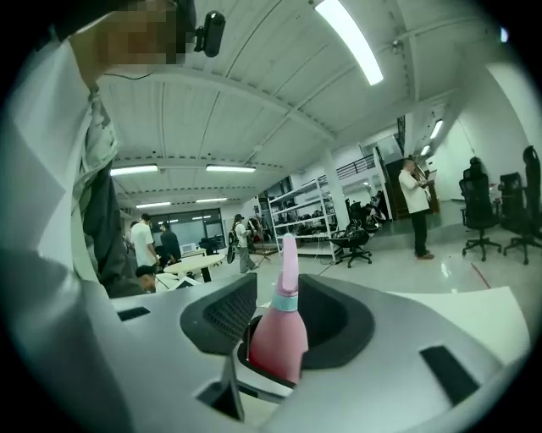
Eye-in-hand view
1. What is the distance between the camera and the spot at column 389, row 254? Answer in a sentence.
Seen from the camera, the spot at column 389, row 254 lies at a depth of 185.5 centimetres.
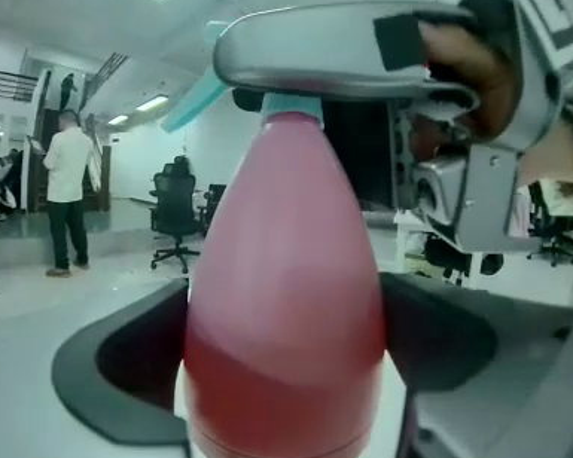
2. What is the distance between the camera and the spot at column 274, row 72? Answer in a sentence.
Seen from the camera, the spot at column 274, row 72 lies at a depth of 6.3 centimetres.
